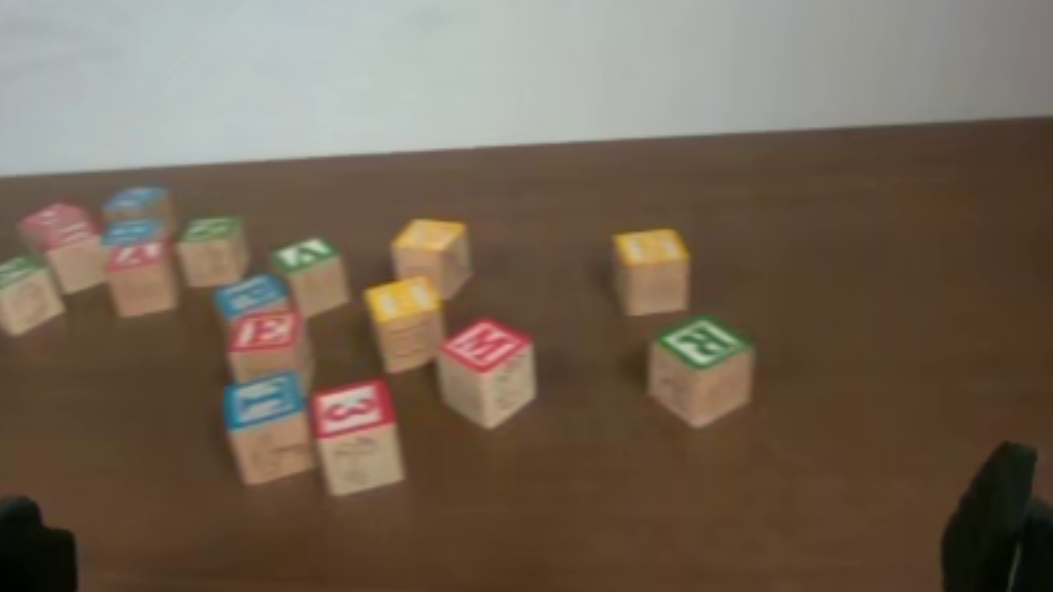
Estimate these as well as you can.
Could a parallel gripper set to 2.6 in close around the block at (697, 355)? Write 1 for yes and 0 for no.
1
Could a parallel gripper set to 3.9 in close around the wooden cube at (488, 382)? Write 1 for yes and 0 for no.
1
